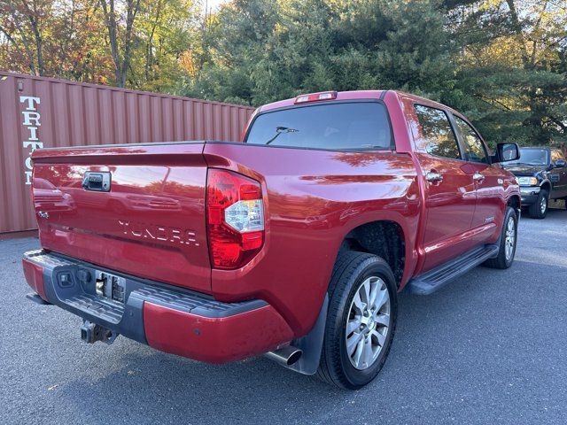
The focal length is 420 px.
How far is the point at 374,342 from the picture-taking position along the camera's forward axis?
2652 mm

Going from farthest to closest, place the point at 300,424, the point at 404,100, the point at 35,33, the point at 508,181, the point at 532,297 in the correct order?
the point at 35,33 → the point at 508,181 → the point at 532,297 → the point at 404,100 → the point at 300,424

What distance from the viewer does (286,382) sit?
265 centimetres

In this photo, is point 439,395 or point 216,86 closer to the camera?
point 439,395

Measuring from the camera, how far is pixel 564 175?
11.4 metres

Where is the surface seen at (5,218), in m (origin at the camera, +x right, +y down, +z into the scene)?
(-4.59, 0.10, 7.00)

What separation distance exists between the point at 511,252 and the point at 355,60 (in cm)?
1095

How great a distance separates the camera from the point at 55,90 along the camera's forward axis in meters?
7.29

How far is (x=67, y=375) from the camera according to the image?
271cm

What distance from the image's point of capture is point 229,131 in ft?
34.0

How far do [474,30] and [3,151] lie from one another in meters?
17.4

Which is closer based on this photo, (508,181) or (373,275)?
(373,275)

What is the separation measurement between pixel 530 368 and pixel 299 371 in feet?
5.48

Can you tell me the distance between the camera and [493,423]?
223cm

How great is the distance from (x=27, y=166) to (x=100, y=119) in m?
1.51

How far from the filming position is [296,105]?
143 inches

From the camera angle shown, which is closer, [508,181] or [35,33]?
[508,181]

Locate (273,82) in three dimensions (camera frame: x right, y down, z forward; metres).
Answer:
(-0.40, -5.09, 16.62)

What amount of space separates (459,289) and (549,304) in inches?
32.1

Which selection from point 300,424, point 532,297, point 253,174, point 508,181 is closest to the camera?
point 253,174

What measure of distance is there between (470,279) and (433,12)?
12269 millimetres

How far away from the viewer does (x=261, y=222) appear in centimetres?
186

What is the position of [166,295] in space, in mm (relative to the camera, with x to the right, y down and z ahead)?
(-539, 384, 1963)
